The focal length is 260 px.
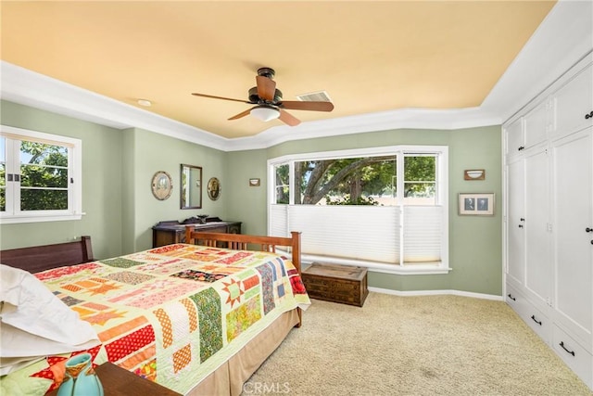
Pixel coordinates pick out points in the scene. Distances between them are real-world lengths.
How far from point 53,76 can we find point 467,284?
559 cm

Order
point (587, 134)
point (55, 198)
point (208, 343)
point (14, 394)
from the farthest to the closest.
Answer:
point (55, 198) > point (587, 134) > point (208, 343) > point (14, 394)

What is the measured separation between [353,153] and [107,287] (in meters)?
3.43

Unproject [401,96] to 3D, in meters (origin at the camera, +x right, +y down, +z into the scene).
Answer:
(1.28, -1.23, 3.11)

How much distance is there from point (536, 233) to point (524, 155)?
88cm

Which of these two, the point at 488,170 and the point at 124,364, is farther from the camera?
the point at 488,170

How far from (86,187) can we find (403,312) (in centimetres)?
440

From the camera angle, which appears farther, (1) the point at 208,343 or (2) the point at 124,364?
(1) the point at 208,343

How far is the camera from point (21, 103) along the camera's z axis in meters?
2.79

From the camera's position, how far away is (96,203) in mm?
3521

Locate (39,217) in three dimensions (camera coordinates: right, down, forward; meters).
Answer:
(-2.95, 0.22, 2.94)

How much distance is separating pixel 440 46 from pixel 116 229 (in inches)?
177

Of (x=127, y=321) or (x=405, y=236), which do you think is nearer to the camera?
(x=127, y=321)

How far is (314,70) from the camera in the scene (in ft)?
8.11

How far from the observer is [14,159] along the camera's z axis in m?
2.76

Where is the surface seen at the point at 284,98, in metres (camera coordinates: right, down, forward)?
(-0.14, -1.20, 3.11)

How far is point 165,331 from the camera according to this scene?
4.45 feet

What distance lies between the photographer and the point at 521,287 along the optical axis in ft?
9.71

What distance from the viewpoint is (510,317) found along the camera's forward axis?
297 cm

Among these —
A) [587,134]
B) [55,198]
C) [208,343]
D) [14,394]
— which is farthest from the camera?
[55,198]

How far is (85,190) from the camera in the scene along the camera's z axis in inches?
134

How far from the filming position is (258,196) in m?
5.07

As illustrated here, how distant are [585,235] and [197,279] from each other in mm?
2979
